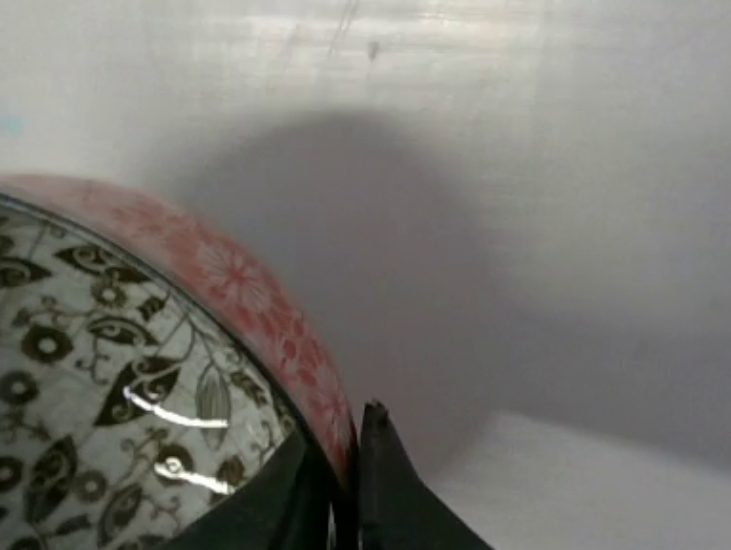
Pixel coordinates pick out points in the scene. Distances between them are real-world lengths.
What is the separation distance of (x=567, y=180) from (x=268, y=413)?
8.0cm

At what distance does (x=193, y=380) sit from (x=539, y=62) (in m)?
0.102

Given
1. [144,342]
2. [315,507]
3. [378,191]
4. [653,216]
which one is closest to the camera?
[315,507]

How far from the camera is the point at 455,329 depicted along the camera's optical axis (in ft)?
0.495

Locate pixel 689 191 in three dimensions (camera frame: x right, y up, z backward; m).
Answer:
(0.054, 0.014, -0.124)

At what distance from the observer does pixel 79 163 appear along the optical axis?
0.179 m

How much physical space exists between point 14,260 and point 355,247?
0.226ft

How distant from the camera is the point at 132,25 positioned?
6.30 inches

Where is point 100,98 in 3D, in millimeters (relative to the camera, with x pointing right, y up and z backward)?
(-59, 39, -170)

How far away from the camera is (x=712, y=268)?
0.126 meters

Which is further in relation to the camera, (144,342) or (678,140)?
(144,342)

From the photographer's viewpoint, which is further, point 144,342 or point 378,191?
point 144,342

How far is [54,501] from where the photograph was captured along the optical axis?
16.6 centimetres

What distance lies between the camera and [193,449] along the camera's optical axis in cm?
17.4

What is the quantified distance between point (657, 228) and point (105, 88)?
0.391 feet

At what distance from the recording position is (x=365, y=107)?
14.4cm

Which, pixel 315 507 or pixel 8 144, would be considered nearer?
pixel 315 507

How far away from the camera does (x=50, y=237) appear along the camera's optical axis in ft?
0.483

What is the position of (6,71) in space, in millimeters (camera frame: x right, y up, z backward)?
(-84, 47, -179)

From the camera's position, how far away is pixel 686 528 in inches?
5.63

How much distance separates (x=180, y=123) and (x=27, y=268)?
0.044 meters

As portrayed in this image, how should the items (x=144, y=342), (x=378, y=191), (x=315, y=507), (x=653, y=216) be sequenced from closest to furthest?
(x=315, y=507) → (x=653, y=216) → (x=378, y=191) → (x=144, y=342)

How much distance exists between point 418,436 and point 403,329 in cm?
2.6
